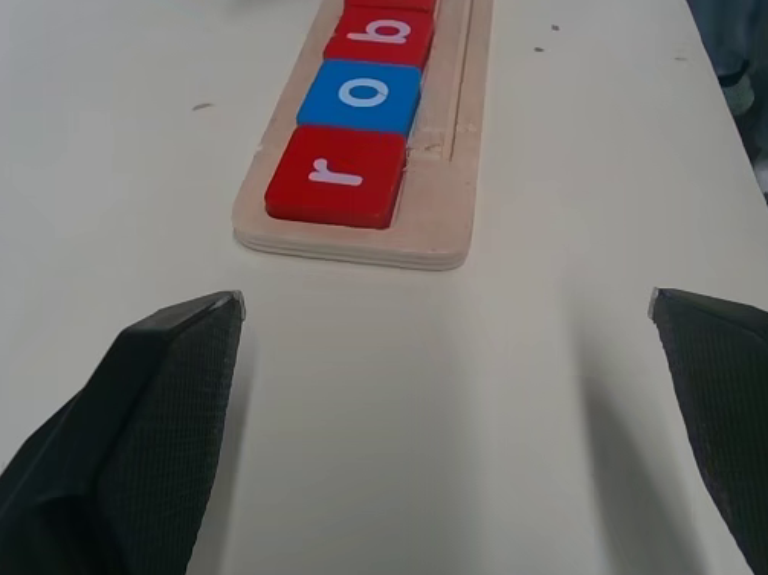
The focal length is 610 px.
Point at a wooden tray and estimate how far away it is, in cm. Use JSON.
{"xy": [428, 234], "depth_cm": 14.9}
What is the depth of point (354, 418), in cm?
12.5
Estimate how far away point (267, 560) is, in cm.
10.8
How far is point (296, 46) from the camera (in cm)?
21.3
